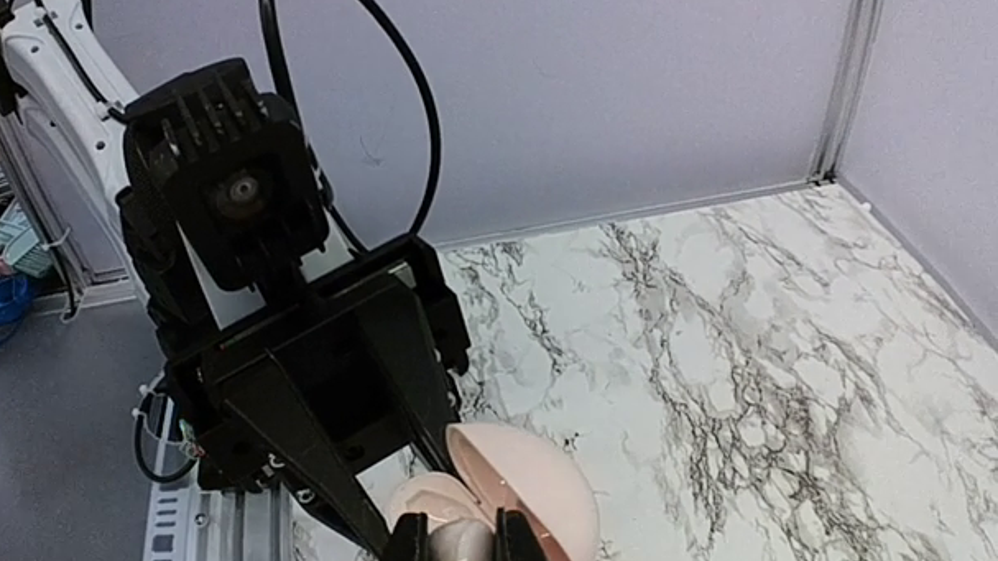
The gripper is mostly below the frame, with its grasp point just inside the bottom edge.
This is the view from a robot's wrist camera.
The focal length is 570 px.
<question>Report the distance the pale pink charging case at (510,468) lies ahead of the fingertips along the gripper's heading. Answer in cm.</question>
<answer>1.9 cm</answer>
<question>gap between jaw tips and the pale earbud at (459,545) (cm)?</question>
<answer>0.6 cm</answer>
